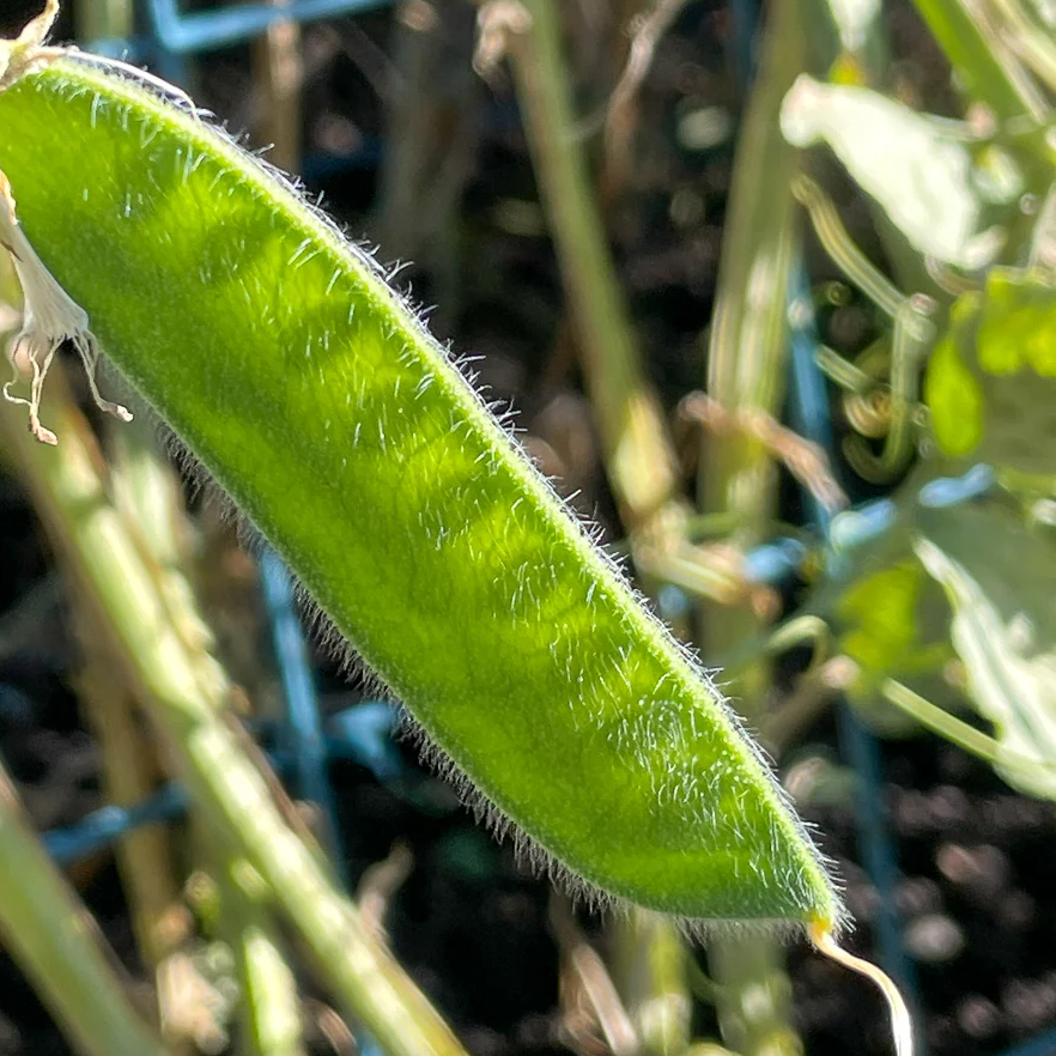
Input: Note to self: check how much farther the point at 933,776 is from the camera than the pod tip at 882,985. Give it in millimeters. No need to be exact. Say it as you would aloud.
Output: eighty-five millimetres
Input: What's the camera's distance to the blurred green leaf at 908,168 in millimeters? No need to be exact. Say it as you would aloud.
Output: one hundred thirty-two millimetres
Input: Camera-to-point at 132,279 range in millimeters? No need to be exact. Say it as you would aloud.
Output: ninety-six millimetres
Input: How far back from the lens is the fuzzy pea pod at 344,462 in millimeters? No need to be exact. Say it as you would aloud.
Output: ninety-seven millimetres
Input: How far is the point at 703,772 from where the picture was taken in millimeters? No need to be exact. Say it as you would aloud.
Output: ninety-nine millimetres
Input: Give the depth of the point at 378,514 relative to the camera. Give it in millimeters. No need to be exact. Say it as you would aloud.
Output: ninety-seven millimetres
